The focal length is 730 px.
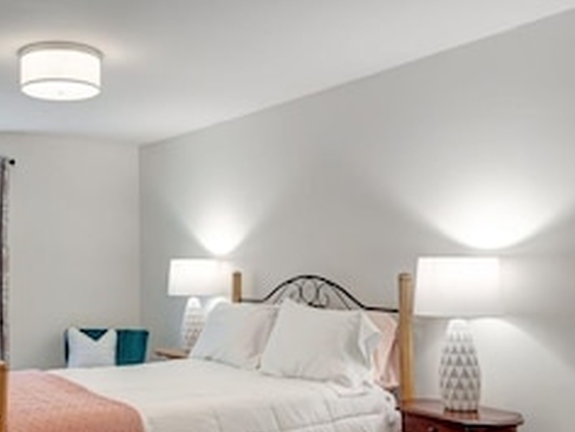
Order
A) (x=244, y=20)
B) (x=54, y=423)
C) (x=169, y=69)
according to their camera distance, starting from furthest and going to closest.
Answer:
(x=169, y=69)
(x=244, y=20)
(x=54, y=423)

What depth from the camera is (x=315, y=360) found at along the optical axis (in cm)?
378

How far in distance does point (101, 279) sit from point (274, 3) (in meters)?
3.51

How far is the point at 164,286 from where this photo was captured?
19.3 feet

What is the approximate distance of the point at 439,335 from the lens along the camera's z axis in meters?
3.78

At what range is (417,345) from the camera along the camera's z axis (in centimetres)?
387

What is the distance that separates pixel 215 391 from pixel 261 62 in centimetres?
172

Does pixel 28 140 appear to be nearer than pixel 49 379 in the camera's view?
No

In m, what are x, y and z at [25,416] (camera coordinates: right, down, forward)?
(-1.02, 0.77, 2.63)

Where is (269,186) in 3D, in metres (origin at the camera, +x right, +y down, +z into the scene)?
(-0.15, -0.18, 4.92)

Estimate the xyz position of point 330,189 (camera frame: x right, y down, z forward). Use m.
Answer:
(0.22, -0.14, 4.47)

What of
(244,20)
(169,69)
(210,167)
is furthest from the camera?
(210,167)

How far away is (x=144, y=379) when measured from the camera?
3.68 m

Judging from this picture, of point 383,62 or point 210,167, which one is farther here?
point 210,167

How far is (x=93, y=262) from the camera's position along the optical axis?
595 centimetres

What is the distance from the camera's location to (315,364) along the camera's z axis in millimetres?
3766

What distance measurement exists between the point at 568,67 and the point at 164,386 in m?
2.26

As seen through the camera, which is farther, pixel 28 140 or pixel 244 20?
pixel 28 140

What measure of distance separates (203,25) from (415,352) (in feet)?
6.33

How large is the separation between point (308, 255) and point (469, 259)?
4.51ft

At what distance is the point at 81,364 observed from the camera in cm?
544

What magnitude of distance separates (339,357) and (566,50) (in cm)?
167

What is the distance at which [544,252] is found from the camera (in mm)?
3425
